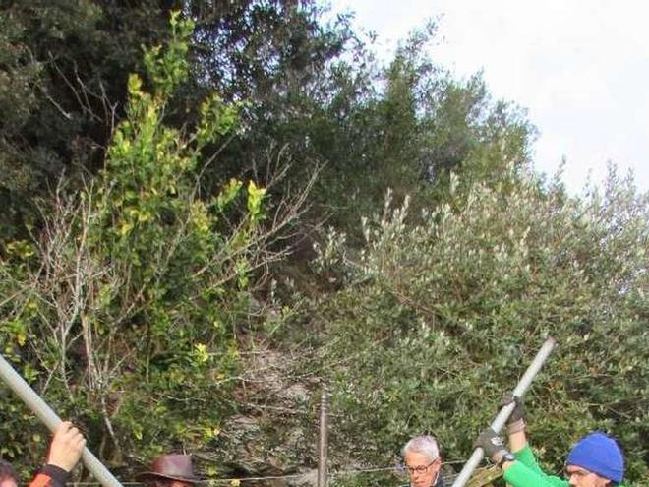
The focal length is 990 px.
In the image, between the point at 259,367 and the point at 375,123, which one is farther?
the point at 375,123

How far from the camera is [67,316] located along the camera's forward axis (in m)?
7.84

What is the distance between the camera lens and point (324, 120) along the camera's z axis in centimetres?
1225

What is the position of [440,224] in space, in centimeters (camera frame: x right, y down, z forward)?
(115, -19, 990)

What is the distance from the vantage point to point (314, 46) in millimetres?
12078

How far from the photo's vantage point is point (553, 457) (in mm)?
8991

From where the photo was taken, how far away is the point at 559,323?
898 centimetres

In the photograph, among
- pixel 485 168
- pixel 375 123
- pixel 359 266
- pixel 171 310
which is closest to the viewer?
pixel 171 310

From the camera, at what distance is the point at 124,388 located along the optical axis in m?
7.92

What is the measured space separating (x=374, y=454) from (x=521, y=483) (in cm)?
455

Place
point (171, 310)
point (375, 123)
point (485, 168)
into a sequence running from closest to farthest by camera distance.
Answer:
point (171, 310), point (375, 123), point (485, 168)

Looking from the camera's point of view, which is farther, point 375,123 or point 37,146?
point 375,123

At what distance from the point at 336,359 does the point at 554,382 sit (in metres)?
2.01

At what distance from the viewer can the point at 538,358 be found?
5.97 m

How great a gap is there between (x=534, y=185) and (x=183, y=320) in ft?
13.4

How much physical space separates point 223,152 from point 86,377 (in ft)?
14.5

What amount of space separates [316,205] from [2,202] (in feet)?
14.0

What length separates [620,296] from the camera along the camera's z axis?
364 inches

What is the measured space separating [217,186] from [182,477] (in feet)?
23.5

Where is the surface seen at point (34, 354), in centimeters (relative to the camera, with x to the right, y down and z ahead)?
(-236, 90, 803)

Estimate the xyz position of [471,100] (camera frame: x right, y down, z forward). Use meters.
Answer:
(3.65, -3.54, 24.71)

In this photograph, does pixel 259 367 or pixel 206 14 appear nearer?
pixel 259 367

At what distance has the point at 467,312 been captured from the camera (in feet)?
30.2
